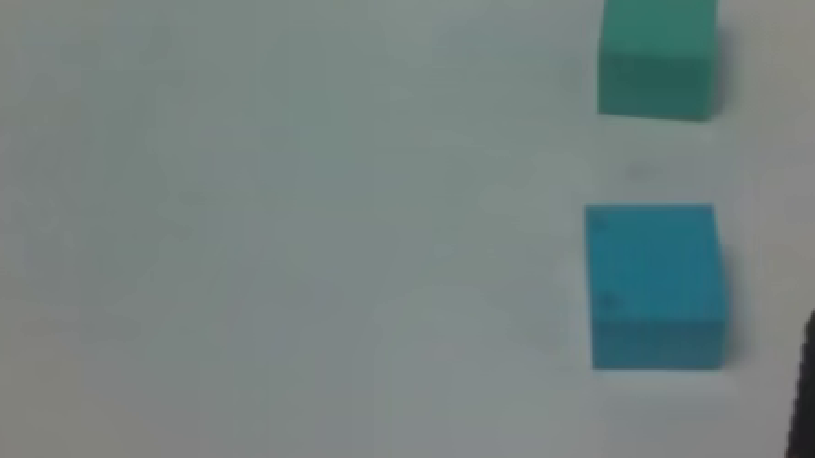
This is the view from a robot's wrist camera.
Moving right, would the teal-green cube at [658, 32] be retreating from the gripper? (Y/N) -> Y.
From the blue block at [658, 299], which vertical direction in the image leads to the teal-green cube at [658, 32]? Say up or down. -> Up.
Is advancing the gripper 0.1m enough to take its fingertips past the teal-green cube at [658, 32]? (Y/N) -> N.
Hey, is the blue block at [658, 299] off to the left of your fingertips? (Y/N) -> N.
